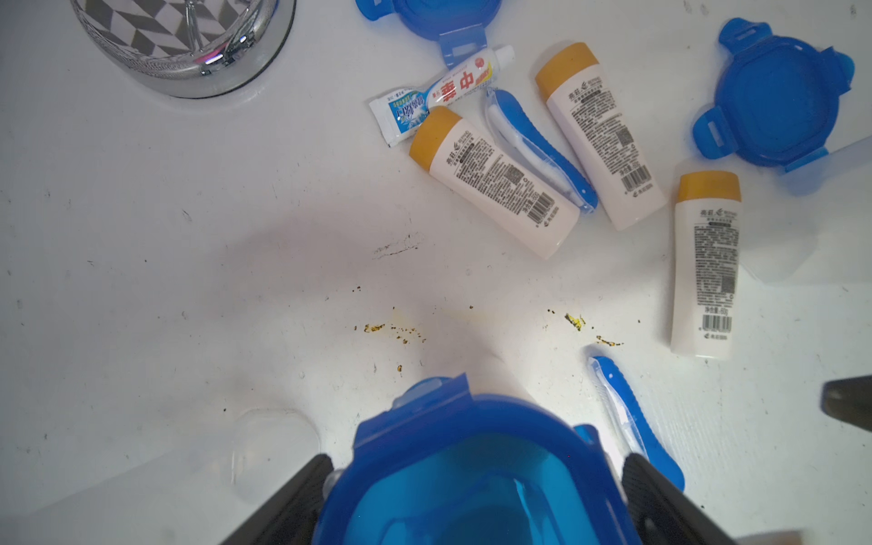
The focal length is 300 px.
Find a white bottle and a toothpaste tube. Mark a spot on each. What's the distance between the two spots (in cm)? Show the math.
White bottle: pixel (573, 86), depth ≈ 20.7 cm
Toothpaste tube: pixel (401, 110), depth ≈ 21.7 cm
Offset across the image ≈ 11.9 cm
Depth offset = 21.7 − 20.7 = 1.0 cm
Straight-line distance = √(offset across the image² + depth offset²) = √(11.9² + 1.0²) = 11.9 cm
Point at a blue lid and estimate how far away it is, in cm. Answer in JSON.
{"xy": [773, 114], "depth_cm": 21.6}
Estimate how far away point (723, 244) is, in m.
0.201
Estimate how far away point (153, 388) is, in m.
0.219
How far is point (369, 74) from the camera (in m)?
0.228
